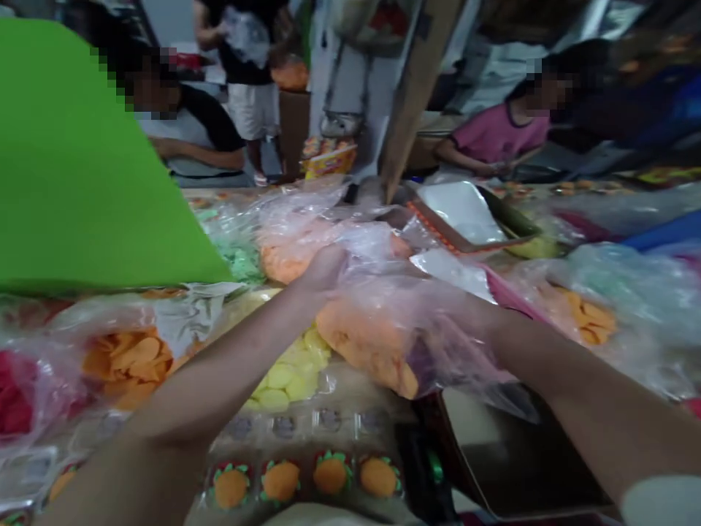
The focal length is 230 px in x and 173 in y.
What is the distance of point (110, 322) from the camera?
0.369 m

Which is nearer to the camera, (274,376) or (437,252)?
(274,376)

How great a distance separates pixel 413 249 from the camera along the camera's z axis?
72.4 centimetres

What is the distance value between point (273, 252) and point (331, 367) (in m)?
0.414

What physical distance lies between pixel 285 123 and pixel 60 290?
150.5cm

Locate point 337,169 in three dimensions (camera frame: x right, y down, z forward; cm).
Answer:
(-4.6, -40.6, 74.6)

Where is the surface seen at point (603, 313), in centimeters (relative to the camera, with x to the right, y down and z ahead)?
(67.5, 18.2, 73.4)

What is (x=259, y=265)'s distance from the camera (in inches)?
25.18

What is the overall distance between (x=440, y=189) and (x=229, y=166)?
2.582 feet

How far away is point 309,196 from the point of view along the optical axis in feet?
2.100

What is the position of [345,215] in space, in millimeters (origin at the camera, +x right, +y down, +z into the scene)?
(-17, -173, 637)

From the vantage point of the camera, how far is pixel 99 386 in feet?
1.256

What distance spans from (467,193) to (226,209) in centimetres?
70.4

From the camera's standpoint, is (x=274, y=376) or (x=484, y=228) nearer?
(x=274, y=376)

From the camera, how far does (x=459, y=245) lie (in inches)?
23.48

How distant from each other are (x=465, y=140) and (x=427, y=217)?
0.842 m

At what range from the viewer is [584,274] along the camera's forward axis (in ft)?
2.432

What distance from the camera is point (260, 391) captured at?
456 millimetres

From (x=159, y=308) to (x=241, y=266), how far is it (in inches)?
9.63

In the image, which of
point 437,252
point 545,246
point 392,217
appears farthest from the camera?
point 545,246

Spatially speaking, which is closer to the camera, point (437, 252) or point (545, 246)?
point (437, 252)

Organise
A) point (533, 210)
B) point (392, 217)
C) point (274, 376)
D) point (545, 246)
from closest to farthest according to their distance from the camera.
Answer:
point (274, 376) < point (392, 217) < point (545, 246) < point (533, 210)

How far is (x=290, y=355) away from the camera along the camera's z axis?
0.487m
